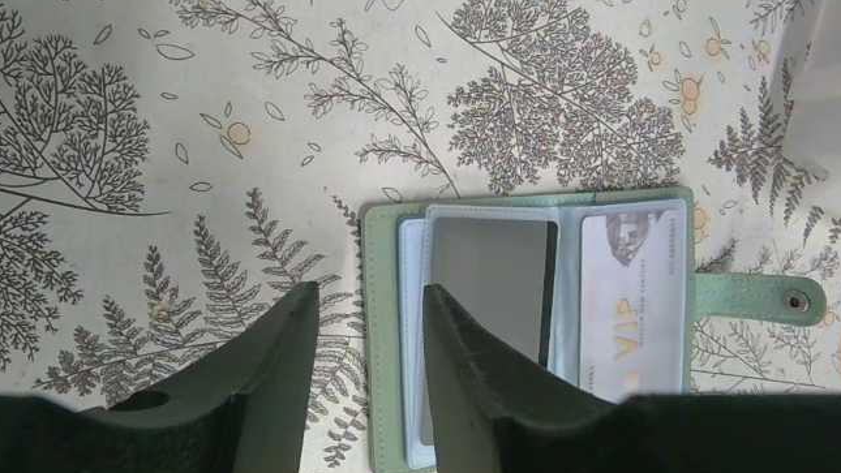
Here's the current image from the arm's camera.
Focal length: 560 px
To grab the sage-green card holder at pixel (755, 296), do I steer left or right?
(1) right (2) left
(1)
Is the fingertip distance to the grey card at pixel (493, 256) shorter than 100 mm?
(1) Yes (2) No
(1)
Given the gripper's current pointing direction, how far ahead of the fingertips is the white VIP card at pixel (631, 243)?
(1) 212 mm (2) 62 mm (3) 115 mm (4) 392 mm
(2)
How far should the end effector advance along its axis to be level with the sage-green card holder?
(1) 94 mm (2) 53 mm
(2)
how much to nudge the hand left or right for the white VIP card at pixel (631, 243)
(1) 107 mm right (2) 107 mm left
(1)
